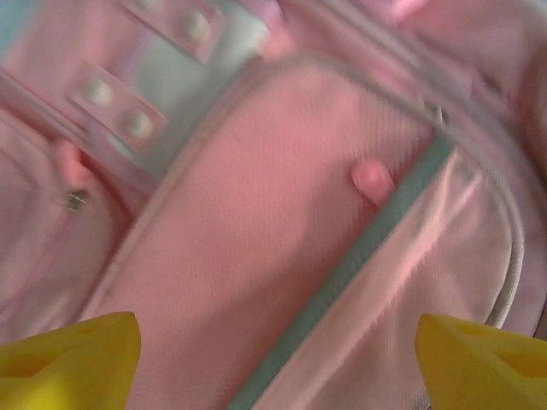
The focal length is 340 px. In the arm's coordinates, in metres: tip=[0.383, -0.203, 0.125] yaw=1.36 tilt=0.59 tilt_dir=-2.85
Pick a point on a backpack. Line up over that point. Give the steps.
Backpack: pixel (282, 179)
Where the gripper would land: (311, 296)
Offset right in the image ≈ -0.015 m
Offset up in the image ≈ 0.049 m
Image right, in the arm's axes = (cos(yaw), sin(yaw)) = (cos(1.36), sin(1.36)) = (0.209, 0.978)
Image up, in the arm's axes = (-sin(yaw), cos(yaw)) = (-0.978, 0.209)
Move = offset right * image right + offset up * image up = -0.015 * (0.209, 0.978) + 0.049 * (-0.978, 0.209) = (-0.051, -0.004) m
Target = tip + move = (0.383, -0.203) + (-0.051, -0.004) = (0.332, -0.207) m
Distance to move = sqrt((-0.051)^2 + (-0.004)^2) = 0.051 m
Lined up before the move (within 0.02 m)? 0.051 >= 0.02, so no
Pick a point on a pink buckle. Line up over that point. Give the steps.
Pink buckle: pixel (97, 91)
Where the gripper would land: (311, 296)
Offset right in the image ≈ -0.117 m
Offset up in the image ≈ 0.101 m
Image right, in the arm's axes = (cos(yaw), sin(yaw)) = (cos(1.36), sin(1.36)) = (0.209, 0.978)
Image up, in the arm's axes = (-sin(yaw), cos(yaw)) = (-0.978, 0.209)
Move = offset right * image right + offset up * image up = -0.117 * (0.209, 0.978) + 0.101 * (-0.978, 0.209) = (-0.123, -0.093) m
Target = tip + move = (0.383, -0.203) + (-0.123, -0.093) = (0.260, -0.296) m
Distance to move = sqrt((-0.123)^2 + (-0.093)^2) = 0.154 m
Lined up before the move (within 0.02 m)? 0.154 >= 0.02, so no
